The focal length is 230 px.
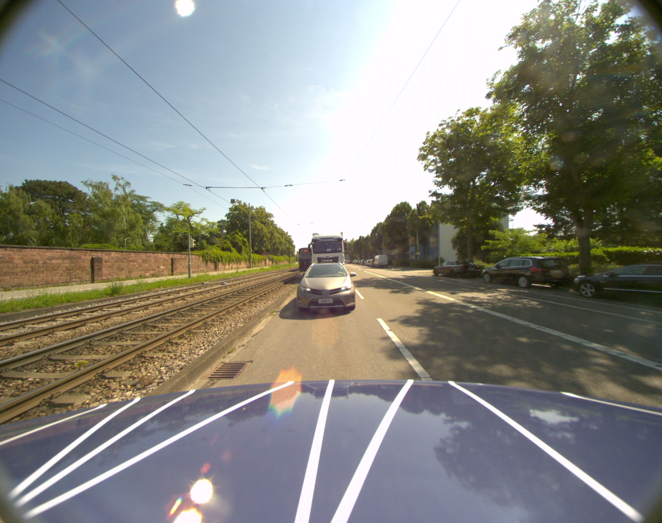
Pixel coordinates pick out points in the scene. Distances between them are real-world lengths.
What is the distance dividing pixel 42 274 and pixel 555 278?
82.2 ft

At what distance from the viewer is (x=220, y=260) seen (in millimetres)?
29534

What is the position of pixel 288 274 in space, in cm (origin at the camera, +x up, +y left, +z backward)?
(-125, 511, -2718)

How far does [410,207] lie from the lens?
47912 millimetres

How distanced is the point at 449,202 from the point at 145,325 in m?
25.1

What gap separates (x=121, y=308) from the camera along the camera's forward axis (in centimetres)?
850

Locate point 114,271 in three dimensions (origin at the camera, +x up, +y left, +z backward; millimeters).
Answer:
(-465, 14492, -15456)

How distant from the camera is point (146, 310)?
7854mm

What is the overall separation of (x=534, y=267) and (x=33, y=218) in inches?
2244

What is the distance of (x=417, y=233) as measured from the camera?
3886cm

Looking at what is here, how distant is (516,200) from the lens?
18.4m

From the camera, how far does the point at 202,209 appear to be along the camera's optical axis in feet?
161

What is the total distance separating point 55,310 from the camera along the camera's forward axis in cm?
736

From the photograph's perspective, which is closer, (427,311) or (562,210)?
(427,311)

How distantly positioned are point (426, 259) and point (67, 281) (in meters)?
39.6

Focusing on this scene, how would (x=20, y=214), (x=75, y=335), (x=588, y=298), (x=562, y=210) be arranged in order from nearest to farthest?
(x=75, y=335)
(x=588, y=298)
(x=562, y=210)
(x=20, y=214)

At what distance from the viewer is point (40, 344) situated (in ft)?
16.4

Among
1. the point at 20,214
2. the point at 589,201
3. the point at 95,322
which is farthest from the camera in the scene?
the point at 20,214

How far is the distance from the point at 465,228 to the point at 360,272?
12.2 meters

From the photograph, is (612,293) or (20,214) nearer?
(612,293)

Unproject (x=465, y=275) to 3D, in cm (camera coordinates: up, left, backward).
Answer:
(-91, -1030, -1794)

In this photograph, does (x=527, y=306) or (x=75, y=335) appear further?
(x=527, y=306)

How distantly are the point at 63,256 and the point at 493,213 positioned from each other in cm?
3024
